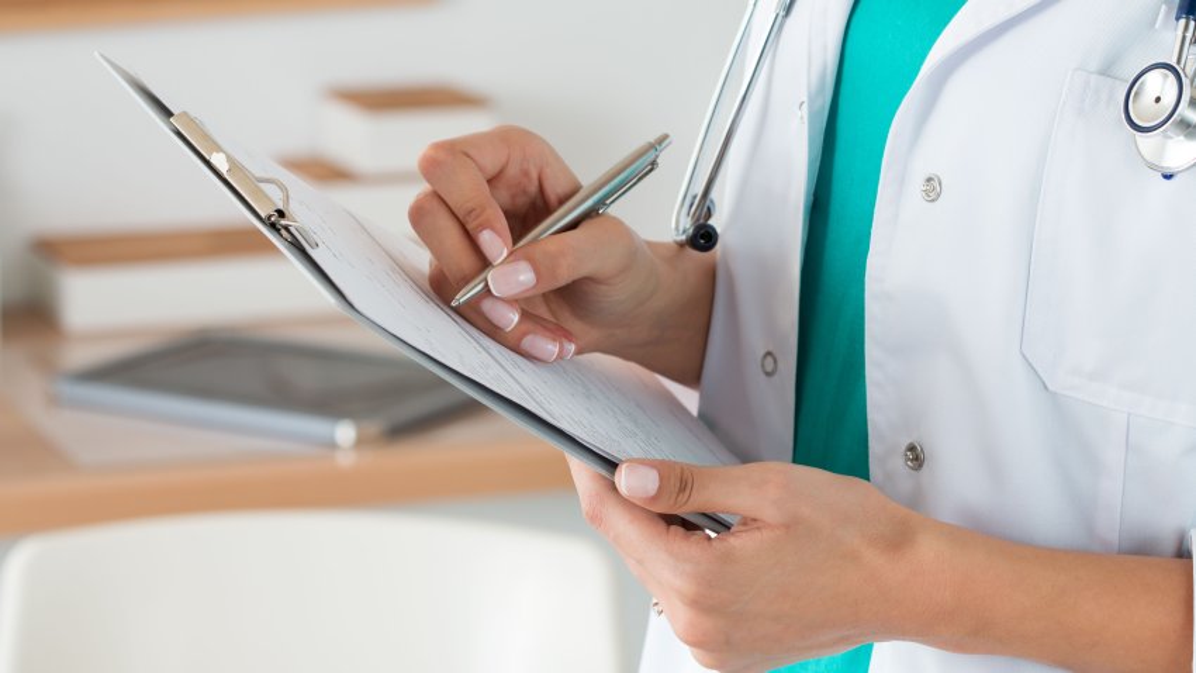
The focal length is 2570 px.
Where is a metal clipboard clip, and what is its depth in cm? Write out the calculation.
Pixel: (245, 182)
Opposite edges: (173, 116), (315, 248)
Span in the image = sqrt((315 - 173)^2 + (248 - 116)^2) = 194 px
Physical span: about 6.7 cm
Depth = focal length * physical span / span in the image = 2570 * 6.7 / 194 = 88.8 cm
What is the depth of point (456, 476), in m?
1.667
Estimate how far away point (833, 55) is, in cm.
105.3
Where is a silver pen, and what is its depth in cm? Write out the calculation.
Pixel: (586, 204)
Opposite edges: (453, 303), (670, 140)
Span in the image = sqrt((670 - 453)^2 + (303 - 140)^2) = 271 px
Physical span: about 11.0 cm
Depth = focal length * physical span / span in the image = 2570 * 11.0 / 271 = 104.3 cm
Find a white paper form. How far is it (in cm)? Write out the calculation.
Pixel: (455, 342)
Opposite edges: (244, 161), (738, 461)
Span in the image = sqrt((738 - 244)^2 + (461 - 161)^2) = 578 px
Physical span: about 21.5 cm
Depth = focal length * physical span / span in the image = 2570 * 21.5 / 578 = 95.6 cm
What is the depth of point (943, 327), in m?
1.003
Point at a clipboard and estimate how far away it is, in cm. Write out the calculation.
Pixel: (304, 244)
Opposite edges: (102, 58), (726, 531)
Span in the image = sqrt((726 - 102)^2 + (531 - 58)^2) = 783 px
Physical span: about 27.2 cm
Depth = focal length * physical span / span in the image = 2570 * 27.2 / 783 = 89.3 cm
